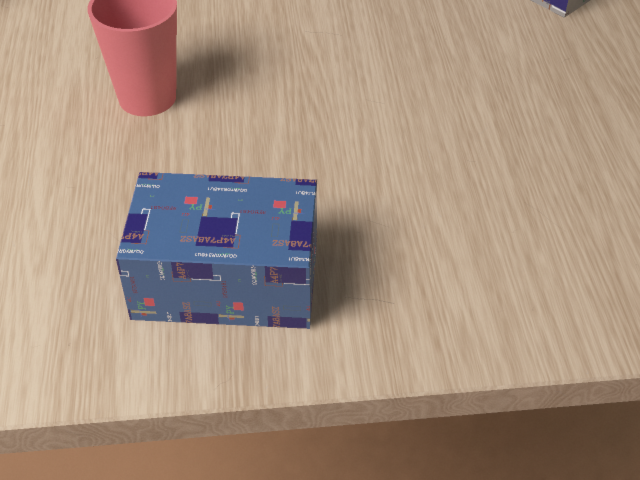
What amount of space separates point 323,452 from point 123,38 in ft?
3.429

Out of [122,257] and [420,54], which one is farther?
[420,54]

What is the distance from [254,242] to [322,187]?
13.3 centimetres

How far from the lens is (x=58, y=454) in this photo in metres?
1.582

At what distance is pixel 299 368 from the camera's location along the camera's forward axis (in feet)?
1.923

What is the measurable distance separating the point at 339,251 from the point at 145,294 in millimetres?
139

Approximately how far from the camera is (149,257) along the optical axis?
1.857 ft

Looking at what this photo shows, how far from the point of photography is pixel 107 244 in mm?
655

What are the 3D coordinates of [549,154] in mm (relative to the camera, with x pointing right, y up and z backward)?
(174, 65, -719)

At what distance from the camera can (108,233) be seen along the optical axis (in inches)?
26.06

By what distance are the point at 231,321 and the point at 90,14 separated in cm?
25.7

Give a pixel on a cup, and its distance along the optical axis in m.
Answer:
(138,51), 0.692 m

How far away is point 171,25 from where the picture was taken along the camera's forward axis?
69.7 cm

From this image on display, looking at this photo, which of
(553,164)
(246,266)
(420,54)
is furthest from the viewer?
(420,54)

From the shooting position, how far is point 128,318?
24.08 inches

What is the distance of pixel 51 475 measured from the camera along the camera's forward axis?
61.26 inches

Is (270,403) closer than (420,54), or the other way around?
(270,403)

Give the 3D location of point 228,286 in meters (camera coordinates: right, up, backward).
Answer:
(-0.056, -0.028, -0.579)
